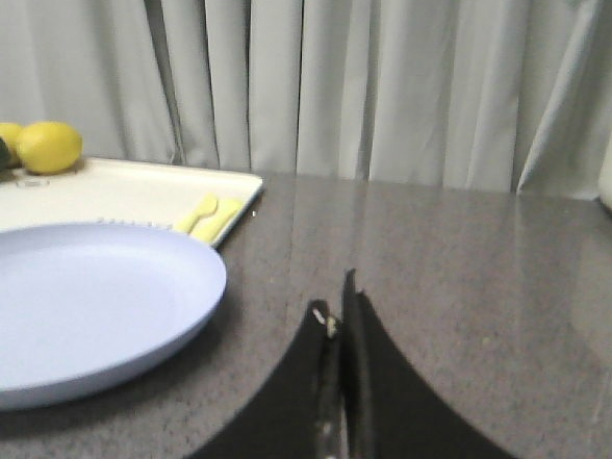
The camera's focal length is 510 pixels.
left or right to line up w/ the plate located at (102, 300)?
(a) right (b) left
b
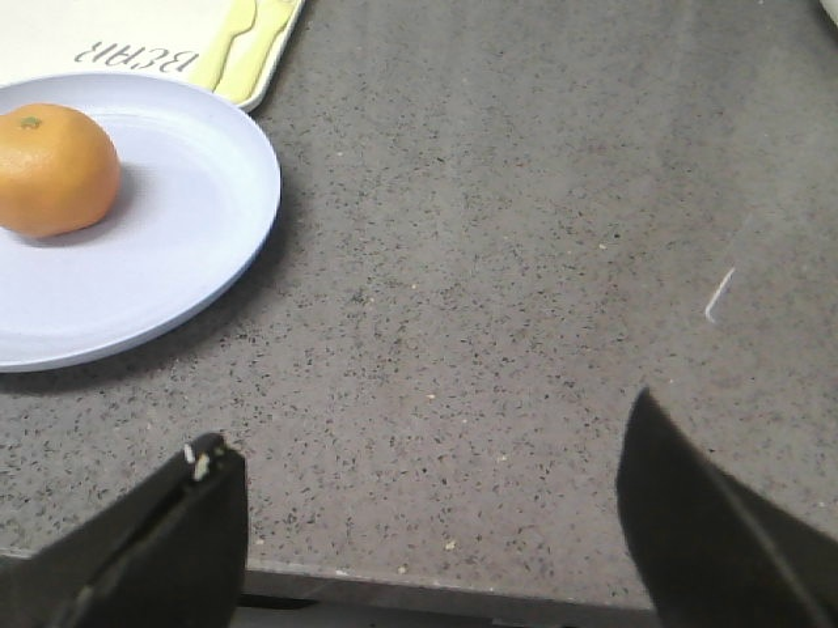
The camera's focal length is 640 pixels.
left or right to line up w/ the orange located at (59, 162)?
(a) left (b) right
a
